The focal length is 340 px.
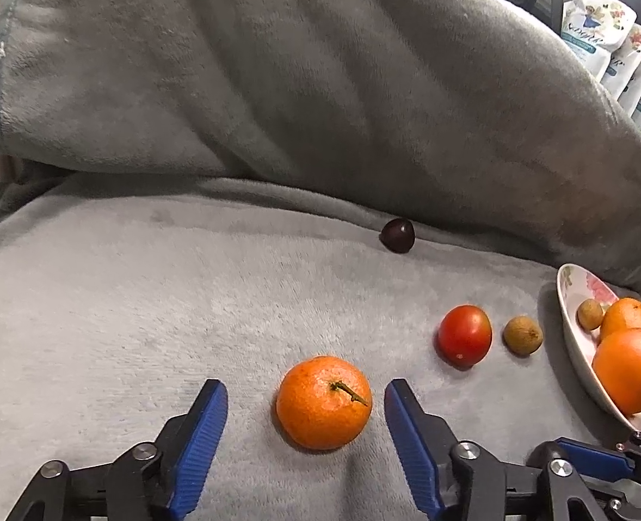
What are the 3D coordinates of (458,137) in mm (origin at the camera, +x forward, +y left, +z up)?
(199, -91, 84)

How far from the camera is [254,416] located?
122 mm

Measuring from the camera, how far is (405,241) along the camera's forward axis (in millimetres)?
226

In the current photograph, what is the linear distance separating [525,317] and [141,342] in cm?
22.4

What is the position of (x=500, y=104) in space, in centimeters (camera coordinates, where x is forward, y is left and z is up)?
(18.1, -11.8, 10.6)

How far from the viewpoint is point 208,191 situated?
217mm

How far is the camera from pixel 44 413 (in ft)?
0.294

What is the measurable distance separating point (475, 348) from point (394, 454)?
2.82 inches

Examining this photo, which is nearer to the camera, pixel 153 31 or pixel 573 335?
pixel 153 31

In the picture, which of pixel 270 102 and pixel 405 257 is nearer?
pixel 270 102

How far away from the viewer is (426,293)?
20.7 centimetres

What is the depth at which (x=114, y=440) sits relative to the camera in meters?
0.095

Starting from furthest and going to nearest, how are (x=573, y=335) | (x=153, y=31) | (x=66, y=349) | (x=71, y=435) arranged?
1. (x=573, y=335)
2. (x=153, y=31)
3. (x=66, y=349)
4. (x=71, y=435)

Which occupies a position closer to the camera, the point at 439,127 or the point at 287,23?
the point at 287,23

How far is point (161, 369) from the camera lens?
0.124 metres

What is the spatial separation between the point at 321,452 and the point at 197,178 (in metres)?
0.183

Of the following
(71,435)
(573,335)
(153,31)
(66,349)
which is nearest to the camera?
(71,435)

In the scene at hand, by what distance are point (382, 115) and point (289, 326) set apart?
0.135m

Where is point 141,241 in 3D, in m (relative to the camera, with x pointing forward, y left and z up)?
(0.172, 0.102, 0.013)

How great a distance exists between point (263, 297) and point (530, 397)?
0.570 feet

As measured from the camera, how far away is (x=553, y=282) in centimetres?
28.0

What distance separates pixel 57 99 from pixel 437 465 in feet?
0.779

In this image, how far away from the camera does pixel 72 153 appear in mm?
154
